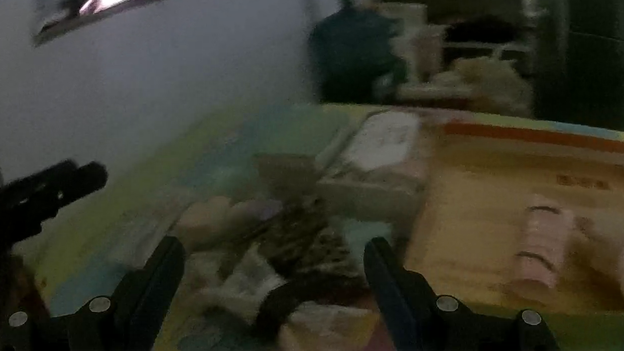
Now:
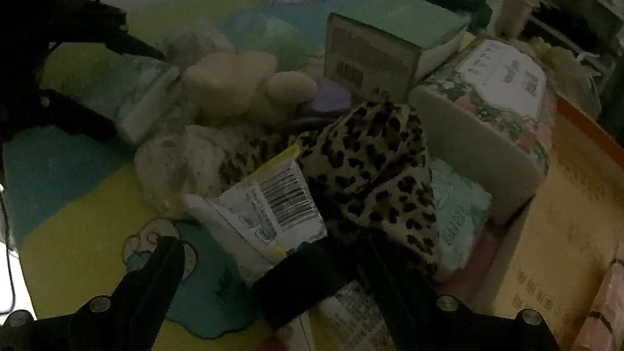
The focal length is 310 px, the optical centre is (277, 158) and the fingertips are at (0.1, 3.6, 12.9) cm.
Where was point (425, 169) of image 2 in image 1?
[333, 227]
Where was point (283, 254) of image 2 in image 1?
[262, 299]
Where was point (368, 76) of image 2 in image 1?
[291, 184]
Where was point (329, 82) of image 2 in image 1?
[267, 200]
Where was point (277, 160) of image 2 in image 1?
[247, 255]
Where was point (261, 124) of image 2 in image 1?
[234, 239]
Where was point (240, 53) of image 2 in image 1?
[206, 201]
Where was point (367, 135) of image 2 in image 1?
[293, 222]
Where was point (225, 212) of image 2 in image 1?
[225, 290]
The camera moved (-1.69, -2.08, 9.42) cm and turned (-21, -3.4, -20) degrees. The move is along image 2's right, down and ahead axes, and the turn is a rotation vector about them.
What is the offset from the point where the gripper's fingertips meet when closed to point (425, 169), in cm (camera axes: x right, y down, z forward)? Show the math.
In image 1: (333, 227)
Lens distortion: too large to triangulate
Estimated depth ≈ 12.1 cm
Right of the camera ≈ 6.3 cm
Down from the camera ≈ 0.5 cm
Offset = (right, down, depth) − fingertips = (6.3, 0.5, 12.1) − (0.1, 3.6, 12.9) = (6.2, -3.1, -0.8) cm
Between the fingers? no
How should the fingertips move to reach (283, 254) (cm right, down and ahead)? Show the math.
In image 1: (262, 299)
Lens distortion: too large to triangulate
Estimated depth ≈ 10.4 cm
Right of the camera = (x − centre x) × depth ÷ focal length = (283 − 277) × 10.4 ÷ 310 = 0.2 cm
Down from the camera = (y − centre y) × depth ÷ focal length = (254 − 158) × 10.4 ÷ 310 = 3.2 cm
Offset = (right, down, depth) − fingertips = (0.2, 3.2, 10.4) − (0.1, 3.6, 12.9) = (0.1, -0.4, -2.5) cm
Between the fingers? yes
